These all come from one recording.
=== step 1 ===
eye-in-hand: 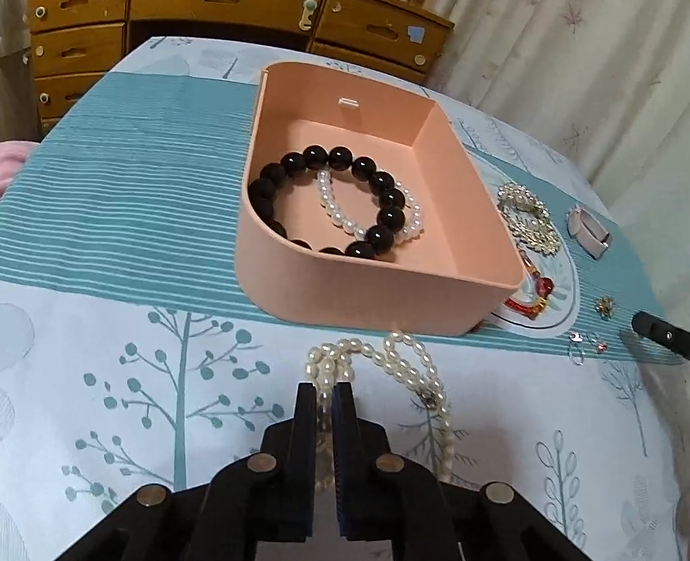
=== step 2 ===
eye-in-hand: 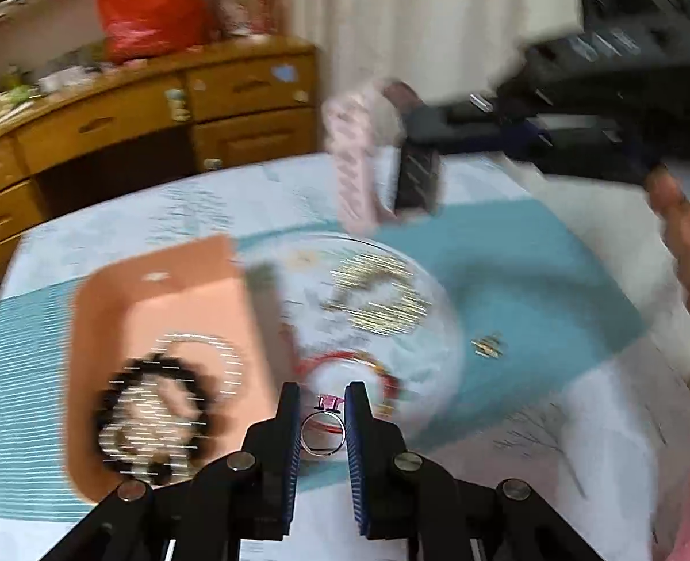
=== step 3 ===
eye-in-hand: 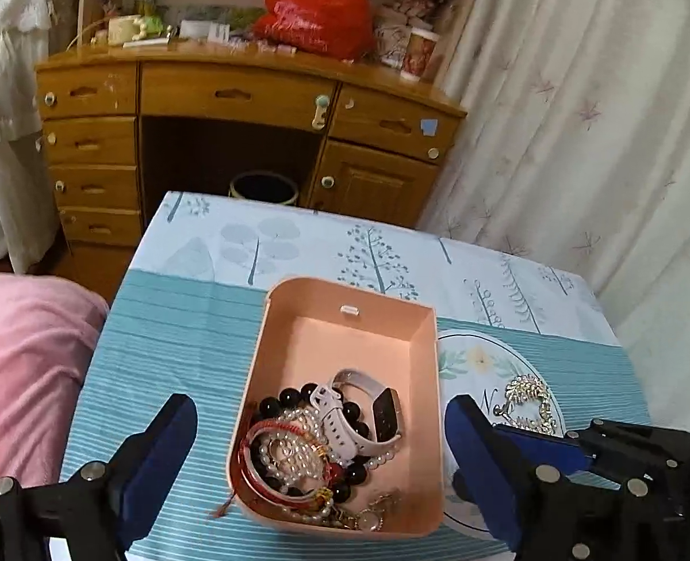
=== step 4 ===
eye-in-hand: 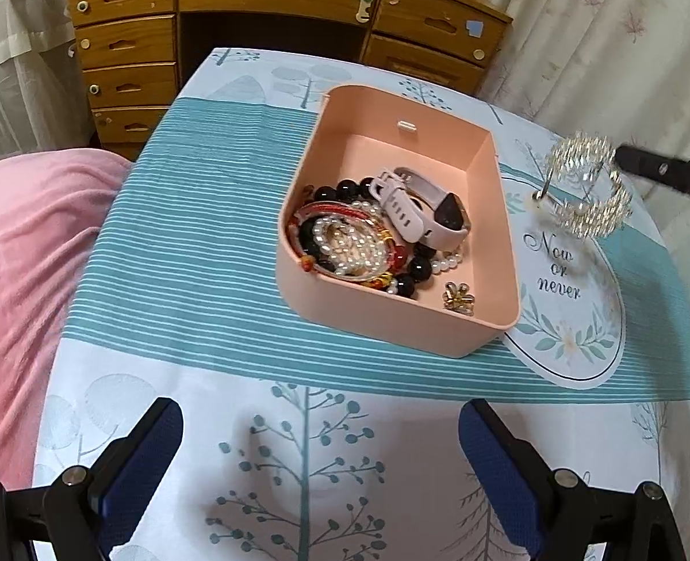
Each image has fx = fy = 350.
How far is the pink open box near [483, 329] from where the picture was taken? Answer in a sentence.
The depth at the pink open box near [483, 329] is 15.9 cm.
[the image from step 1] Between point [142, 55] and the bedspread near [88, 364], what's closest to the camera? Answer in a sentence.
Weighing point [142, 55] against the bedspread near [88, 364] for camera distance, the nearer is the bedspread near [88, 364].
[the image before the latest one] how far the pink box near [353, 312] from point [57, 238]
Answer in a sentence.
Measured in 3D, the distance from the pink box near [353, 312] to point [57, 238] is 127.2 cm.
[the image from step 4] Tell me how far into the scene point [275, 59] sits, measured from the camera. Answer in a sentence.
The distance from the camera to point [275, 59] is 33.2 cm.
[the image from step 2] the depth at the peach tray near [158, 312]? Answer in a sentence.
The camera sees the peach tray near [158, 312] at a depth of 25.4 cm.
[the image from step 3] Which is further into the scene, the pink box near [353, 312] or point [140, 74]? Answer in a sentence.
Between the pink box near [353, 312] and point [140, 74], the greater distance from the camera belongs to point [140, 74].
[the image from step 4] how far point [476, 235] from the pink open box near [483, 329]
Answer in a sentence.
The real-world distance between point [476, 235] and the pink open box near [483, 329] is approximately 10.1 cm.
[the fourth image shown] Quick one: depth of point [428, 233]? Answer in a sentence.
Measured from the camera, point [428, 233] is 19.5 cm away.
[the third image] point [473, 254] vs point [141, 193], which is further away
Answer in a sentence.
Checking point [473, 254] against point [141, 193], the farther from the camera turns out to be point [141, 193].
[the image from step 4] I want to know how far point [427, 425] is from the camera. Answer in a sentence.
The depth of point [427, 425] is 17.0 cm.
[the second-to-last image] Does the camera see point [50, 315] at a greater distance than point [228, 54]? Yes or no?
No
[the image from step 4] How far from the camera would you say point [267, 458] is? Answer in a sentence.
Point [267, 458] is at a depth of 14.5 cm.
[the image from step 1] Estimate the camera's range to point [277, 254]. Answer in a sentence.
From the lens, point [277, 254] is about 11.7 cm away.
